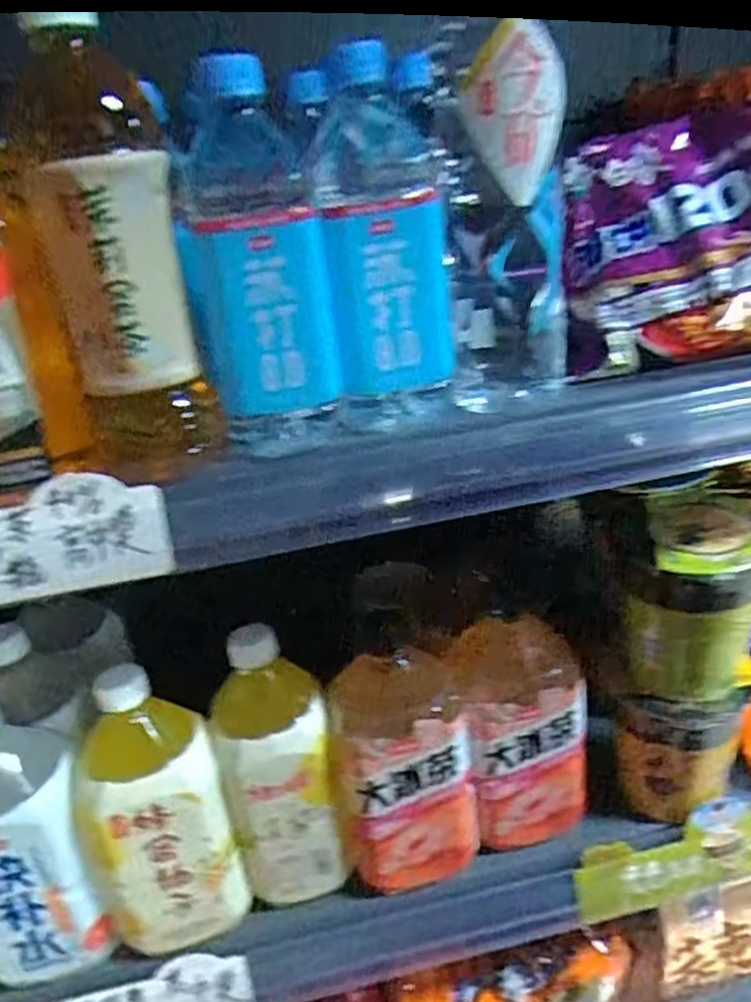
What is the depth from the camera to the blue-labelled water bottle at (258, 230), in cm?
36.7
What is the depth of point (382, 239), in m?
0.341
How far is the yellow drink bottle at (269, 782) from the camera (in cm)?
52.0
